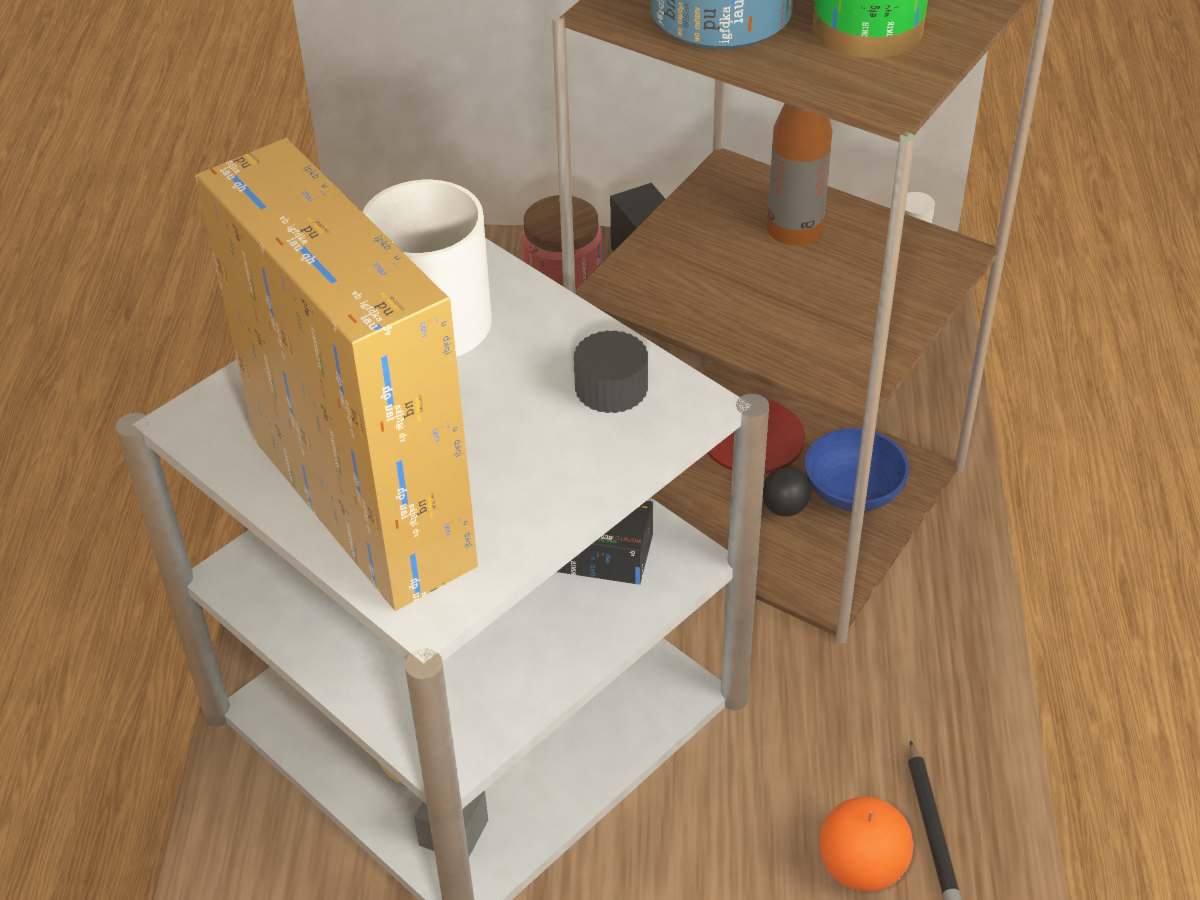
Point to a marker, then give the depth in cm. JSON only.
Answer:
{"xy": [933, 826], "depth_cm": 122.4}

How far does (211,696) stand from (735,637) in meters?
0.385

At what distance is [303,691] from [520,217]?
0.786 metres

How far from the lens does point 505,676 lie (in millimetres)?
1138

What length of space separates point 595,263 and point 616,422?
0.502 m

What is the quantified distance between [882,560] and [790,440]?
0.480ft

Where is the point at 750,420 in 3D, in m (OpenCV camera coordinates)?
(0.094, -0.018, 1.091)

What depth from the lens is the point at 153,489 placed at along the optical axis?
1.123m

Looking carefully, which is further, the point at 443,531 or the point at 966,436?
the point at 966,436

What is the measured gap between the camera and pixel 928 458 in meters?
1.480

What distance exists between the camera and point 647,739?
4.201 ft

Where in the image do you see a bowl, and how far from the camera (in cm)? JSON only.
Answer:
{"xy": [841, 464], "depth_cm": 146.9}

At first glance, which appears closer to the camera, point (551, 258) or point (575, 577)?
point (575, 577)

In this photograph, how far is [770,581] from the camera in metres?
1.389

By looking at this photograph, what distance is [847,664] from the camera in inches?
52.68

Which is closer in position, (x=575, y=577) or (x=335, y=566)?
(x=335, y=566)

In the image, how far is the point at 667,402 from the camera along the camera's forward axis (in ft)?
3.605

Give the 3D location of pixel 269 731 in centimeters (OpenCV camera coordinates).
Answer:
(-24.3, 20.7, 129.1)

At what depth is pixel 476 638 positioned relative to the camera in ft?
3.805
